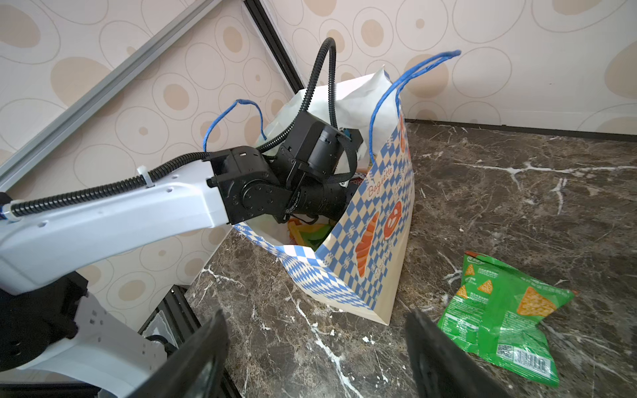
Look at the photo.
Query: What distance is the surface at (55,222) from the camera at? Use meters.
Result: 0.175 m
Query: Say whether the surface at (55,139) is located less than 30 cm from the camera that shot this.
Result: no
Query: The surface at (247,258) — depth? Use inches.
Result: 23.8 in
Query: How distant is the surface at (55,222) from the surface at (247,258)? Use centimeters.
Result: 45.1 cm
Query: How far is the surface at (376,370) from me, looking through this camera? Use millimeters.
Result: 354 mm
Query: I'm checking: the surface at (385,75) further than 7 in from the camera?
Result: yes
